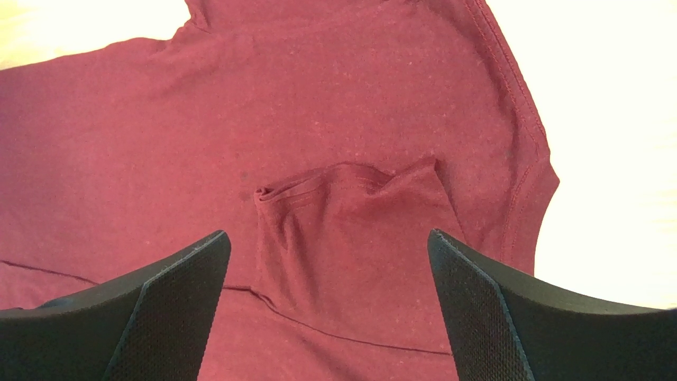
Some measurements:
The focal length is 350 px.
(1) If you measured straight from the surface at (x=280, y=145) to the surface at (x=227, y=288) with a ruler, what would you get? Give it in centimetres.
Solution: 15.1 cm
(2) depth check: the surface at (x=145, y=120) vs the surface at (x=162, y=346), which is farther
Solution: the surface at (x=145, y=120)
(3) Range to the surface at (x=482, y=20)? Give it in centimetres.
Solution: 24.0 cm
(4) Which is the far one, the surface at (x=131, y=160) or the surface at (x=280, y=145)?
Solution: the surface at (x=131, y=160)
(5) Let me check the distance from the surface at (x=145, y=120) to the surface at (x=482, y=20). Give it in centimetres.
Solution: 30.8 cm
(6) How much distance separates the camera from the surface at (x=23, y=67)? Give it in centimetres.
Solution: 36.9 cm
